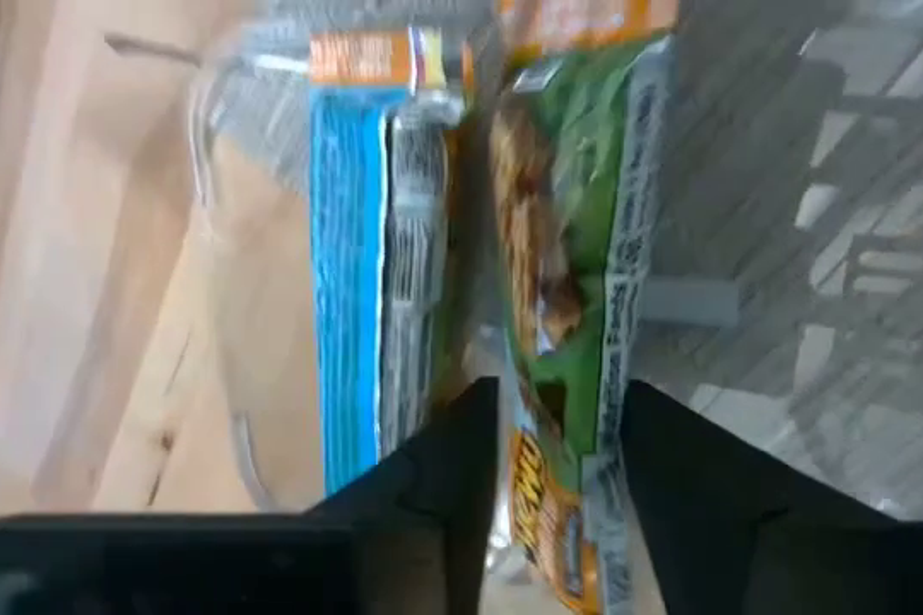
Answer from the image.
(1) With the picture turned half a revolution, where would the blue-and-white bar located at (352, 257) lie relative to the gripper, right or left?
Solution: right
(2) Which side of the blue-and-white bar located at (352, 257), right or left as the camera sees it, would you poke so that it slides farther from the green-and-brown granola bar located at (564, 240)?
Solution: right
